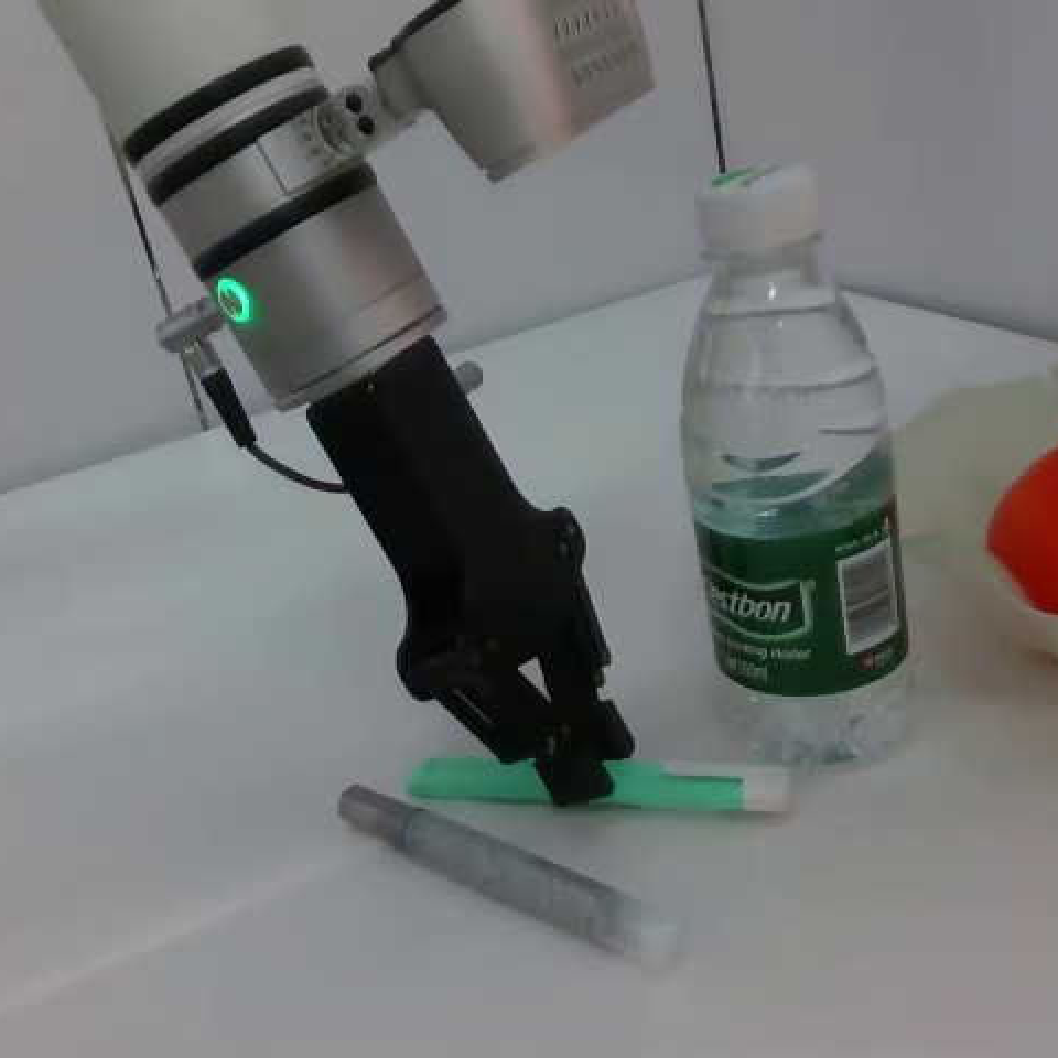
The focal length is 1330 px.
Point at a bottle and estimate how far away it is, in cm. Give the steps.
Location: (796, 510)
Edge pixels: (754, 170), (822, 761)
Size in pixels = √((822 − 754)² + (761 − 170)²) = 595 px
Actual size ≈ 17.5 cm
Distance from the camera = focal length × actual size ÷ size in pixels = 1330 × 17.5 ÷ 595 = 39.1 cm
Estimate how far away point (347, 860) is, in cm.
41.9
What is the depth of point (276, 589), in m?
0.625
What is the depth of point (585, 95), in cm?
32.5
